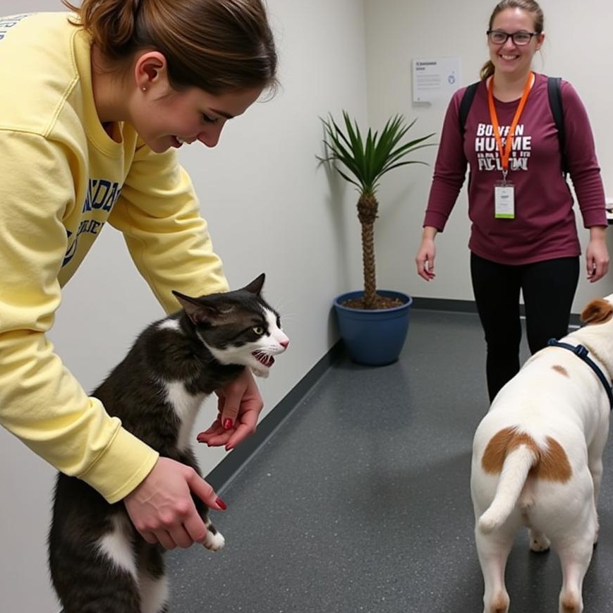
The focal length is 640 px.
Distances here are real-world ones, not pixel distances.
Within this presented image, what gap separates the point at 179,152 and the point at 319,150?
1356 mm

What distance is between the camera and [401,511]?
7.37 feet

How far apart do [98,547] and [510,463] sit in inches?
34.7

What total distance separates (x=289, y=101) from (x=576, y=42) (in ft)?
5.94

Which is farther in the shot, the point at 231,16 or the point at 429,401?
the point at 429,401

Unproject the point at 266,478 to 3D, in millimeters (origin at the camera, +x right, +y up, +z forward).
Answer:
(-157, -686, 2519)

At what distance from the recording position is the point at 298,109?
3081 mm

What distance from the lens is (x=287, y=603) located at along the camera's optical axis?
1.85m

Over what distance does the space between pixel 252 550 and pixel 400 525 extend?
1.67 ft

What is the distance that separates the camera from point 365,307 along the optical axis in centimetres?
358

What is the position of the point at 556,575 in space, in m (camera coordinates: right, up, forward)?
(0.75, -0.80, 1.88)

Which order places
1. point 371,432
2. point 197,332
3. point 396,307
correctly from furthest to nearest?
point 396,307 → point 371,432 → point 197,332

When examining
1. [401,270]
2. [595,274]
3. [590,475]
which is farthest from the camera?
[401,270]

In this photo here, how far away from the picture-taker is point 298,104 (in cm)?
308

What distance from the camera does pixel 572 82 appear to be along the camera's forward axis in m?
3.69

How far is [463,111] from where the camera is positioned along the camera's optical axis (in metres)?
2.43

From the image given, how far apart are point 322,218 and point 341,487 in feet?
5.05

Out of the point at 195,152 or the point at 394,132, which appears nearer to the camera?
the point at 195,152

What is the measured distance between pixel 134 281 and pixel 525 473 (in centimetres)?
125

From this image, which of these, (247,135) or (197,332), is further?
(247,135)

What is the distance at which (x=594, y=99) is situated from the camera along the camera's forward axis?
12.0 ft

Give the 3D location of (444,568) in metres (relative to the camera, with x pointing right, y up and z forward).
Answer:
(0.43, -0.81, 1.95)

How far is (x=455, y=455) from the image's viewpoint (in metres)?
2.60
